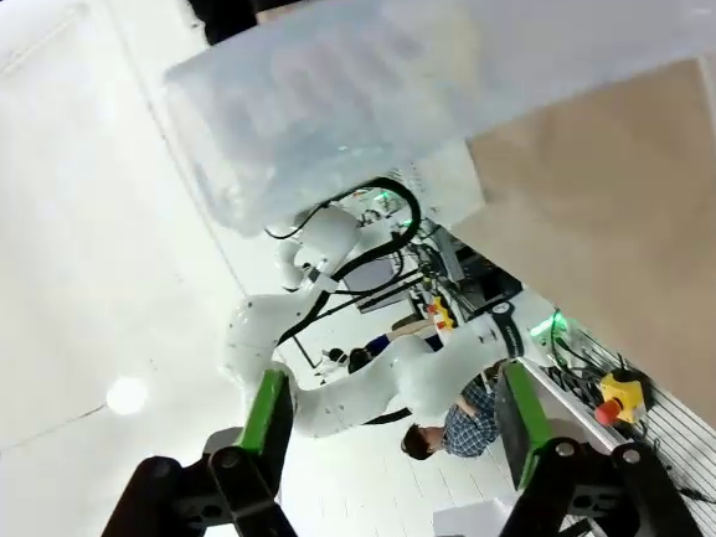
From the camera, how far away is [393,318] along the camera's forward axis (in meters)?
4.387

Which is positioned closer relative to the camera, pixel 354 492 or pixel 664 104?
pixel 664 104

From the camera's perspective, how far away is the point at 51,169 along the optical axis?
3570 mm

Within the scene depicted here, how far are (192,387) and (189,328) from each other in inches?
29.27

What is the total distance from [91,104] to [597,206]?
14.534ft

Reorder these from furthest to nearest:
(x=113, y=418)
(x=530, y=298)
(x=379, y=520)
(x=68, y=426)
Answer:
(x=113, y=418)
(x=68, y=426)
(x=379, y=520)
(x=530, y=298)

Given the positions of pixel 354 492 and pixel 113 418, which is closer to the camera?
pixel 354 492

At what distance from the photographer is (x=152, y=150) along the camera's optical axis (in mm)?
3864

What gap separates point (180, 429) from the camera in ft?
14.055

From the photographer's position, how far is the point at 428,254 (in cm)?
221.0

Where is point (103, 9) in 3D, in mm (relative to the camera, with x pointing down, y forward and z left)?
(-2433, 3277, 2430)

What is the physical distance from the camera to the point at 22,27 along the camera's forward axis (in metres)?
3.017

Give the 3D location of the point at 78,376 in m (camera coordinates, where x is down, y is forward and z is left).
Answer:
(1.186, 4.219, 3.088)

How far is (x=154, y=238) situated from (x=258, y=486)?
176.60 inches

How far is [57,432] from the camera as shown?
379.0 centimetres

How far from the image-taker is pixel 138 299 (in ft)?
13.895

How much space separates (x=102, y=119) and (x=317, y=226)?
3.877 m

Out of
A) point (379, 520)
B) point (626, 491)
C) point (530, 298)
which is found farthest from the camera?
point (379, 520)

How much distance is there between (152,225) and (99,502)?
111.45 inches

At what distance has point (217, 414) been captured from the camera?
4.383 m

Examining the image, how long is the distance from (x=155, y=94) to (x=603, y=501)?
4.468m

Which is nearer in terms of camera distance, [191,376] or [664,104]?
[664,104]

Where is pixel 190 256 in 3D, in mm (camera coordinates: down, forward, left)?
(-122, 4281, 1668)
